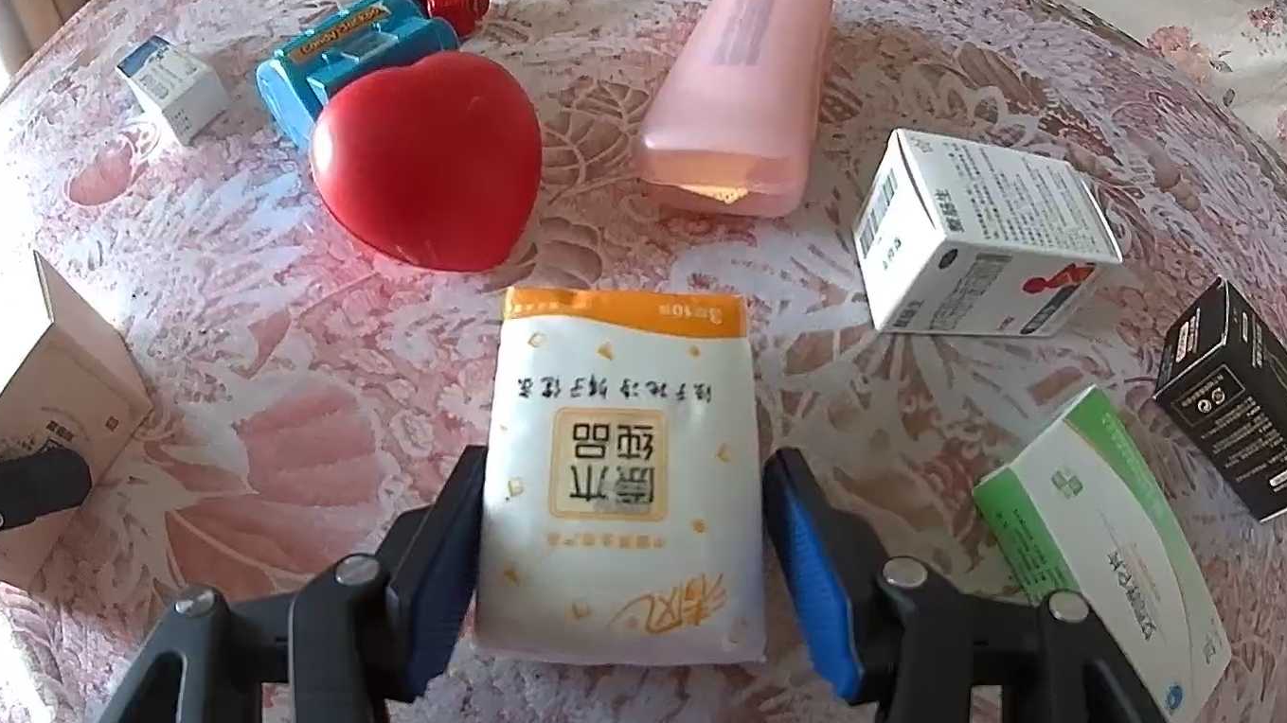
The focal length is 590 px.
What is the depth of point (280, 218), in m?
0.177
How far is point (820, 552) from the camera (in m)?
0.081
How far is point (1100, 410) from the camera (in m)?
0.117
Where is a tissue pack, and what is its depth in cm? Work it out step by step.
Location: (619, 470)
Opposite edges: (485, 473), (759, 482)
Span in the image = sqrt((759 - 485)^2 + (482 - 473)^2) = 274 px
Physical span: about 4.8 cm
Depth = focal length * physical span / span in the image = 590 * 4.8 / 274 = 10.3 cm
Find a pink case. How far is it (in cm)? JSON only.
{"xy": [735, 88], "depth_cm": 15.5}
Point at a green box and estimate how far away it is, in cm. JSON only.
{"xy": [1109, 557], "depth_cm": 9.6}
